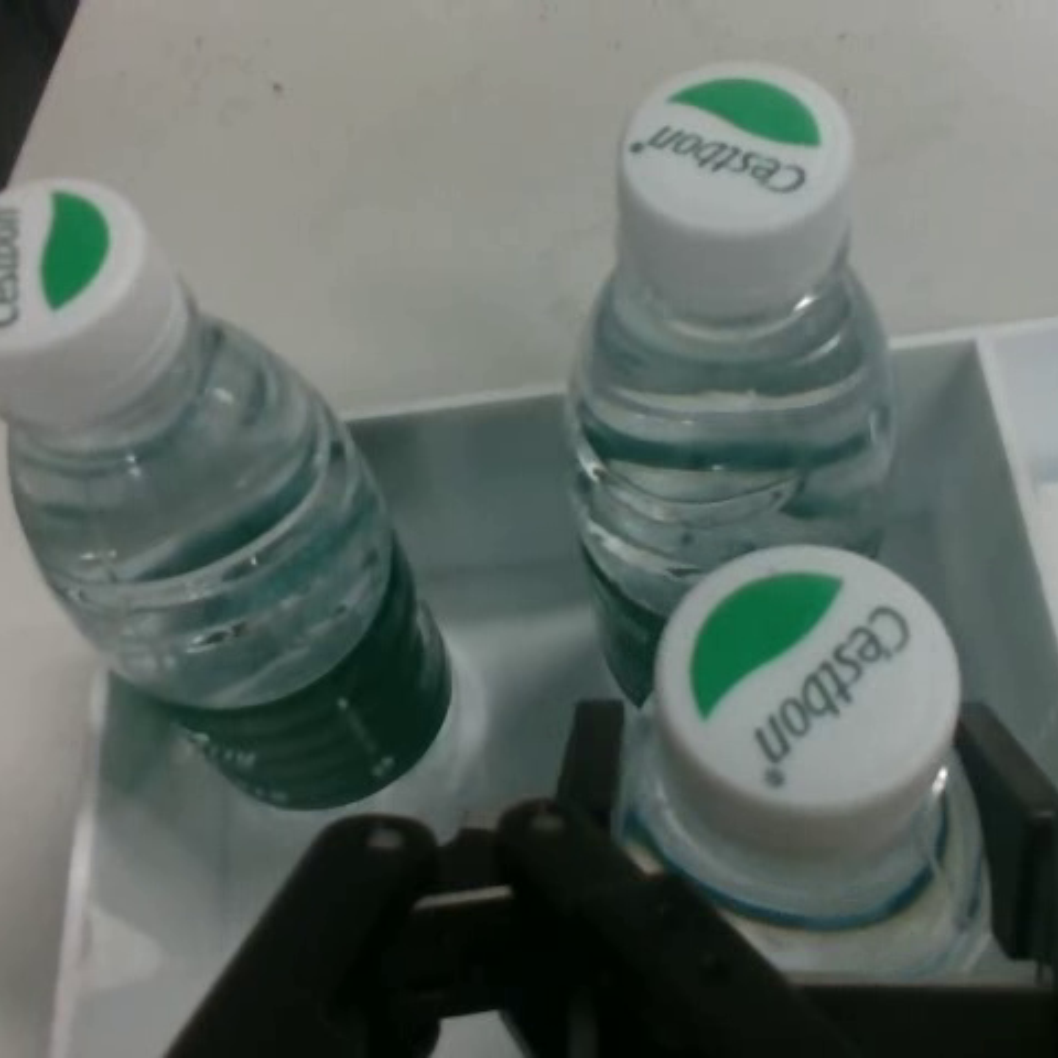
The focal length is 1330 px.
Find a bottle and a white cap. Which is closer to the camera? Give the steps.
Bottle: pixel (730, 430), depth ~ 21.1 cm
White cap: pixel (51, 292), depth ~ 18.0 cm
Comparison: 18.0 < 21.1
Closer: white cap
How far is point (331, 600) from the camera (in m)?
0.243
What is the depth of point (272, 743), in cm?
26.8
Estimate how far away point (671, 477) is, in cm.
22.0
